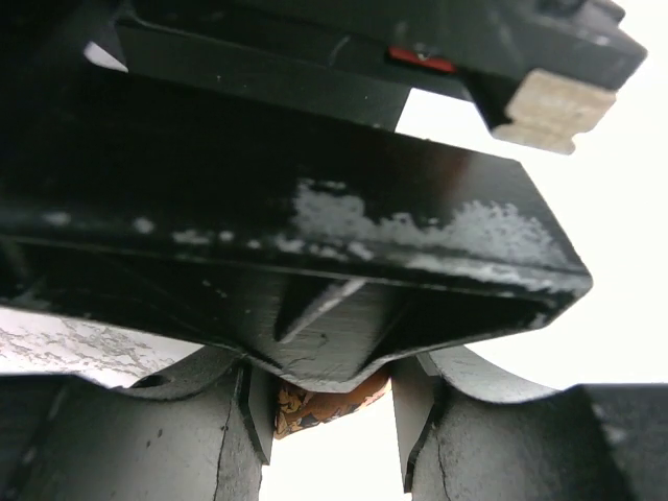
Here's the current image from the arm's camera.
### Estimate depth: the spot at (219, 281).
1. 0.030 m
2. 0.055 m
2

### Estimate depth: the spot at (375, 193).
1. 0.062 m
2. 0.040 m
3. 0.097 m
2

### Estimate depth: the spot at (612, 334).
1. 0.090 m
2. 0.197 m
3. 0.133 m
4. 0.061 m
2

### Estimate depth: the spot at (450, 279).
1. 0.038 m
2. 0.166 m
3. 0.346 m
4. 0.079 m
1

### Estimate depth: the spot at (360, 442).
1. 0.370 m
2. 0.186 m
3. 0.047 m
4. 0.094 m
2

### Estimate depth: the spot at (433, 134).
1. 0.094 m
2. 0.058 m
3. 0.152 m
3

